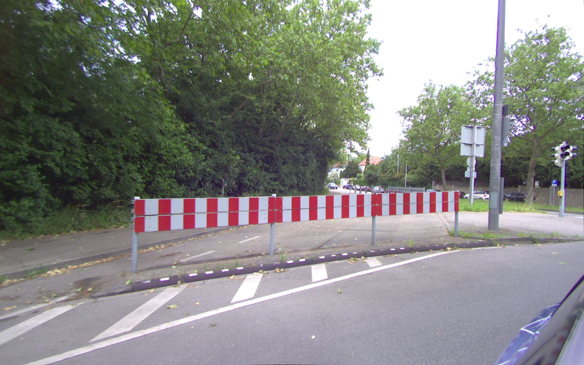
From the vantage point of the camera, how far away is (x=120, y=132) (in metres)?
9.57

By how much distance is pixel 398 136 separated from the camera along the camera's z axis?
40.0 m

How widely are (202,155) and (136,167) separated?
3.10 m

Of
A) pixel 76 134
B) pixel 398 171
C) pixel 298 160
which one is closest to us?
pixel 76 134

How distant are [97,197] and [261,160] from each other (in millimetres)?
11459

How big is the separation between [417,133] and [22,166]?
37151mm

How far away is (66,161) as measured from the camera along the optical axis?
7.57 meters

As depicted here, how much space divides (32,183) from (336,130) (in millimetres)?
26322

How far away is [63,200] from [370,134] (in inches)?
991

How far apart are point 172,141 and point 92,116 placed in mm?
2543

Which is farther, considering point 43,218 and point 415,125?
point 415,125

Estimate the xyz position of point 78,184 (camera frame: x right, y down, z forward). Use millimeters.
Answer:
(-5653, 144, 8126)

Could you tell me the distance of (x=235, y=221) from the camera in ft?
18.4

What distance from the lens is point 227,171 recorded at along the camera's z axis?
47.1 feet

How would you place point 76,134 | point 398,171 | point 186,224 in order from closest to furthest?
point 186,224 < point 76,134 < point 398,171

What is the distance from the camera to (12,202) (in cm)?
654

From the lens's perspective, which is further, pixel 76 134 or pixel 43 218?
pixel 76 134

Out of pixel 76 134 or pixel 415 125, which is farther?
pixel 415 125

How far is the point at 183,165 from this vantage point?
37.1ft

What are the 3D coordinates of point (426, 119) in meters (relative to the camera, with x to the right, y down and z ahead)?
(15.99, -6.59, 34.81)

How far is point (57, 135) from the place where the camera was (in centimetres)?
716

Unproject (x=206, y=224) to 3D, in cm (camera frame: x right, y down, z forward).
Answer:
(-146, 77, 535)

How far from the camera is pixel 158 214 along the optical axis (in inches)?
197
